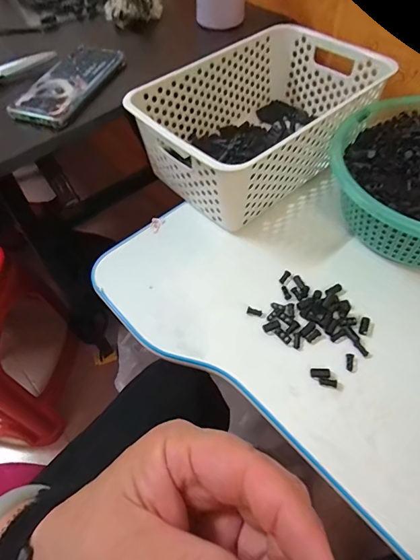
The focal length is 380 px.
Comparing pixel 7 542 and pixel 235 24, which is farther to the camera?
pixel 235 24

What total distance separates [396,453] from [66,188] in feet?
2.15

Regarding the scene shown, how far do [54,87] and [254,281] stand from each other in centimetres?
34.5

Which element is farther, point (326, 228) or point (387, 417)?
point (326, 228)

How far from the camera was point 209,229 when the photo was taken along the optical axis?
477mm

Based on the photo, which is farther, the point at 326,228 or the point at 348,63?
the point at 348,63

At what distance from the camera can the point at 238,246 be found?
462 millimetres

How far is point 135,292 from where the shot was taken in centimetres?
43.0

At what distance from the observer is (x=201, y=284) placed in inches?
17.09

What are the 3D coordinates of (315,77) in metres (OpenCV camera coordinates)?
(0.164, -0.315, 0.589)

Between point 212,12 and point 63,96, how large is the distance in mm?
291

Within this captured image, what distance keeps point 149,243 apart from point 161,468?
1.161 feet

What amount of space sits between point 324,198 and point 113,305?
0.31 metres

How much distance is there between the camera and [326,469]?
32.9cm

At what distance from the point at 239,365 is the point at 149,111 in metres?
0.35

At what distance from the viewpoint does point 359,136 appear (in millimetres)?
481

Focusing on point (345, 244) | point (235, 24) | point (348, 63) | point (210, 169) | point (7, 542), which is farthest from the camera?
point (235, 24)

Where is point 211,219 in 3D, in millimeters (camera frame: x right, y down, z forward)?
(1, -76, 478)

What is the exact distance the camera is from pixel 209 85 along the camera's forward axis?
1.788ft

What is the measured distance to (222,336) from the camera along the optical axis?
39.6cm

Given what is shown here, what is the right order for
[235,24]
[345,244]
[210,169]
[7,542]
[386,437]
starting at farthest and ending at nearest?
[235,24], [345,244], [210,169], [386,437], [7,542]

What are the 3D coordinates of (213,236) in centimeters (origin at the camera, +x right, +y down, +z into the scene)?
(0.4, -5.4, 47.1)

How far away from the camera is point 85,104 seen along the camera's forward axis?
470 mm
